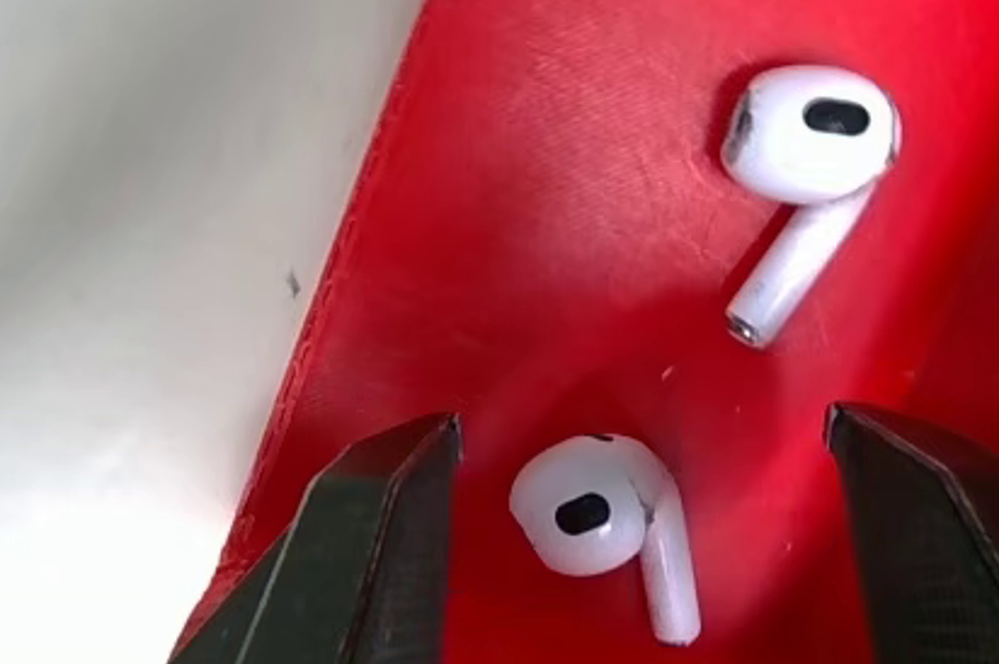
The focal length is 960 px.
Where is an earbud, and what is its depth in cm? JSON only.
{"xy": [595, 505], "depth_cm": 11.1}
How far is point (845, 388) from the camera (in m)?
0.119
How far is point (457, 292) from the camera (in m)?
0.108
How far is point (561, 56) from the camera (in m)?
0.104
